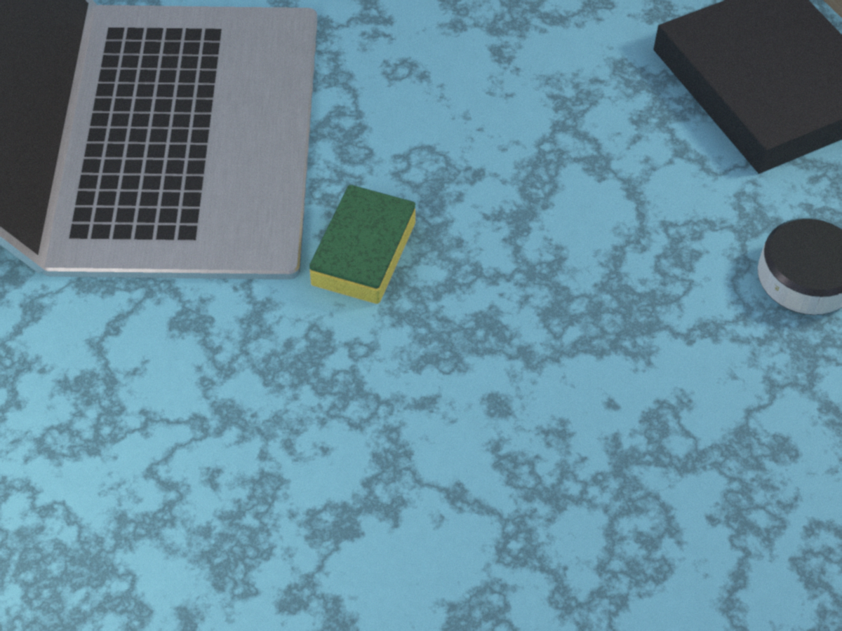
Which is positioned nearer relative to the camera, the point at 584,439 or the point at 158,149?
the point at 584,439

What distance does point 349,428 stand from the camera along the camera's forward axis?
3.874 feet

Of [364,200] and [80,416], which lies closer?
[80,416]

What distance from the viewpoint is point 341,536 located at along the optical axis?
1.125 meters

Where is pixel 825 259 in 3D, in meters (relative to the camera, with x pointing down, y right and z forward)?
(-0.048, 0.345, 1.242)

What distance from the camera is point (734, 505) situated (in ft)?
3.755

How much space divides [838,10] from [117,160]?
92.8cm

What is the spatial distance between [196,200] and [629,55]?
17.81 inches

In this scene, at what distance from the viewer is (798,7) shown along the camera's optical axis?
142.2cm

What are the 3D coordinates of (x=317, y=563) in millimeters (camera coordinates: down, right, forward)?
(189, -79, 1112)

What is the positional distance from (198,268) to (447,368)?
0.234 metres

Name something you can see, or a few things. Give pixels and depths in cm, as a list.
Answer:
- sponge [363, 244]: 125.4 cm

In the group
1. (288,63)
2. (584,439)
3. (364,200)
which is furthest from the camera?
(288,63)

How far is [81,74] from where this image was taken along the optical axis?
1.388 meters

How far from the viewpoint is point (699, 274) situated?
50.21 inches

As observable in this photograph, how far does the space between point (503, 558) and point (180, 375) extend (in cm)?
31.0

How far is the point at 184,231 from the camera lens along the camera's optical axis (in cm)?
128.0

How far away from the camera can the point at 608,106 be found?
1.390 m
